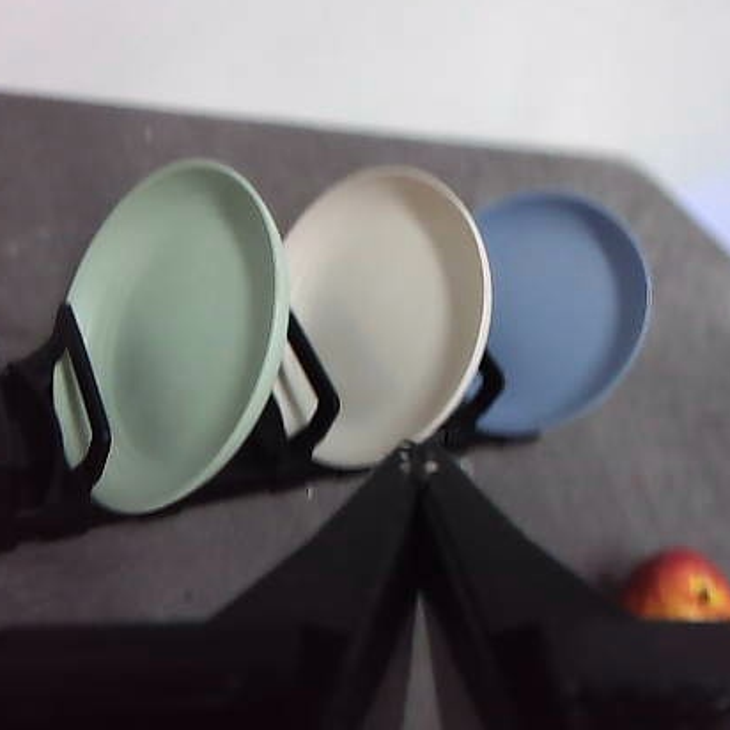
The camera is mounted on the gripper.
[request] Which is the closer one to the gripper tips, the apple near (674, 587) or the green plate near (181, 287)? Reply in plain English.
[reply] Of the apple near (674, 587) and the green plate near (181, 287), the manipulator's fingertips sit nearer to the green plate.
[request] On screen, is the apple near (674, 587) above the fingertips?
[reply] No.
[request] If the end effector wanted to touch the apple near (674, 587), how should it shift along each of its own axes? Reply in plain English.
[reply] The fingertips will meet the apple near (674, 587) after a gripper-frame move of 16.1 cm to the right, 27.2 cm down and 29.8 cm forward.
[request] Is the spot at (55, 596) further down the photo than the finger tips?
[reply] Yes.
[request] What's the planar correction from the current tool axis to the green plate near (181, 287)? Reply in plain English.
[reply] To center the green plate near (181, 287) on the tool axis, the gripper moves 14.0 cm to the left and 8.6 cm down.
